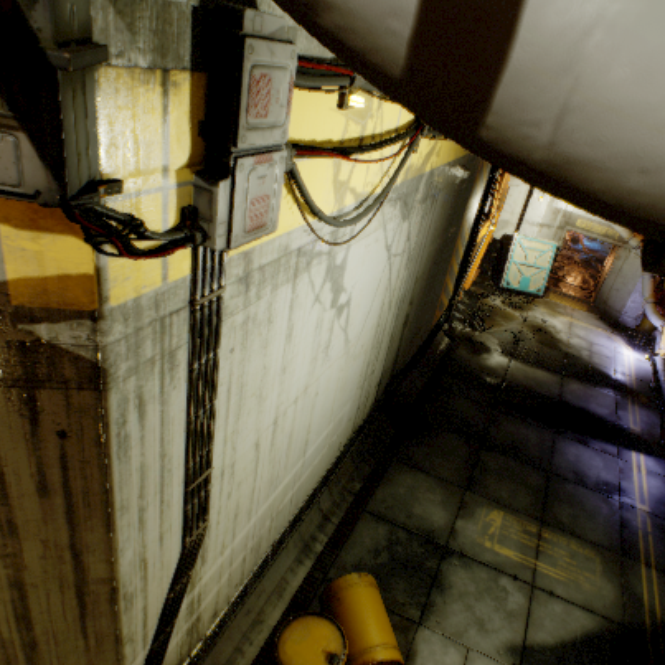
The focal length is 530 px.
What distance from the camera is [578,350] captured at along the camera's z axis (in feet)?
51.0

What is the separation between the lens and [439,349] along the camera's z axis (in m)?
14.1

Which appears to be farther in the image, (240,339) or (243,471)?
(243,471)

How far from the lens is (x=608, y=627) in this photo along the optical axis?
24.3ft

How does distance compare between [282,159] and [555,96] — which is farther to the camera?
[282,159]

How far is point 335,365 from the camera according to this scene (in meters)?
6.70

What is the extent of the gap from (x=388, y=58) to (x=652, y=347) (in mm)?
18946

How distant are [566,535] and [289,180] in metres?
8.32

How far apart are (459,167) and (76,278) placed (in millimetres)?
7879

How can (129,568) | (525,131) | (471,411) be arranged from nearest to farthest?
(525,131)
(129,568)
(471,411)

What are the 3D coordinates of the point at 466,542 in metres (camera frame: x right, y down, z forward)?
(2.27, 3.54, 8.53)

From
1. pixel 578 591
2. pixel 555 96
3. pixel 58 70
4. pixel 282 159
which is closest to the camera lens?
pixel 555 96

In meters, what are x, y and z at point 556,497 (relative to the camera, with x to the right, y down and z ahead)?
(4.43, 3.26, 9.75)

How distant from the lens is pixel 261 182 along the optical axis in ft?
10.8

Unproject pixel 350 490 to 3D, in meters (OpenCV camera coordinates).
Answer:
(0.36, 2.78, 9.17)

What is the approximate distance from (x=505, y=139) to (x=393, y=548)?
26.8ft

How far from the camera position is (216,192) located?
299 centimetres

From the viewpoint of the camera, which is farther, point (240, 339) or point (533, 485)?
point (533, 485)

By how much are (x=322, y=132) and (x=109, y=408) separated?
2519 mm

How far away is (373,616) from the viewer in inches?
252

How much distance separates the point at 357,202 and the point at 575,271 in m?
19.3

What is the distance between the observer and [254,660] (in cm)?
654

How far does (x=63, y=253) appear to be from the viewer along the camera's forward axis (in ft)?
8.62
